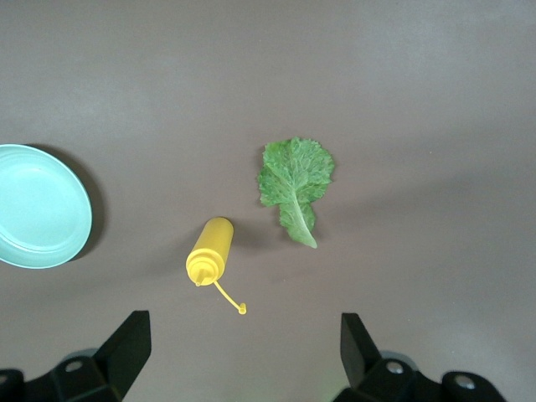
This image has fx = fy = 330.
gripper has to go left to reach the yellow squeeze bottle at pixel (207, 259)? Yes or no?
yes

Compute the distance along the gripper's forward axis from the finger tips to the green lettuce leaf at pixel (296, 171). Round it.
approximately 13in

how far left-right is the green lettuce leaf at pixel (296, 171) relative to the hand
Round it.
2in to the right

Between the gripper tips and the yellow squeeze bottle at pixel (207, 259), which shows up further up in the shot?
the yellow squeeze bottle at pixel (207, 259)

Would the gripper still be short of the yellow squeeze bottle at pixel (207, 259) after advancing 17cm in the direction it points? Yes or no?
yes

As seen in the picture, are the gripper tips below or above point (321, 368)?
above

